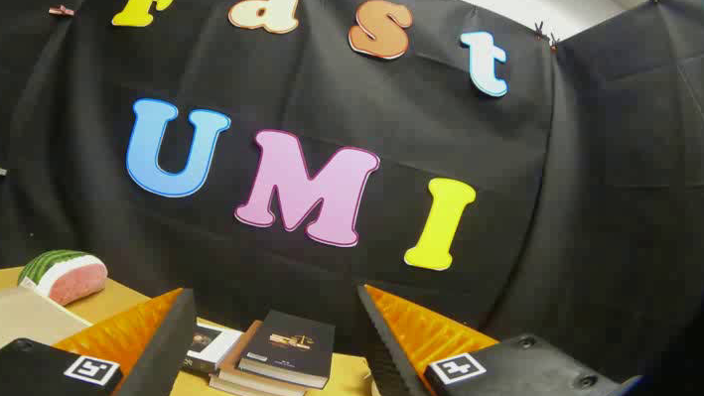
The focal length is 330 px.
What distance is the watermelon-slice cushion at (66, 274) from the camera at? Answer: 49.0 cm.
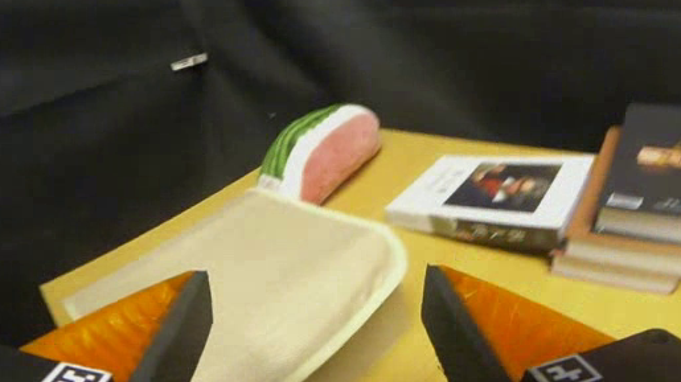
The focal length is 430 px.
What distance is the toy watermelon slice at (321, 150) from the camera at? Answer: 70.0 cm.
